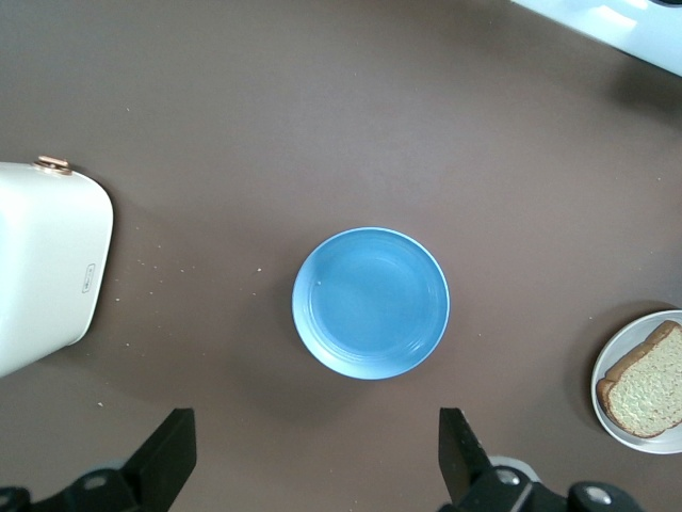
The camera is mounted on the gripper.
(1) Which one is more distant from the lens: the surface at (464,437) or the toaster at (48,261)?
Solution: The more distant is the toaster at (48,261).
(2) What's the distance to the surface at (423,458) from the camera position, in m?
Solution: About 0.583 metres from the camera.
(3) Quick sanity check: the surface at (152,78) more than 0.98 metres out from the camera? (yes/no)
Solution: no
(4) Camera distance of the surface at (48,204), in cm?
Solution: The depth is 41.6 centimetres.
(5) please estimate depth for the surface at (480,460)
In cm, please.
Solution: Its depth is about 11.4 centimetres.
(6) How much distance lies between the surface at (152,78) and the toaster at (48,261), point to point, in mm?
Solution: 251 millimetres
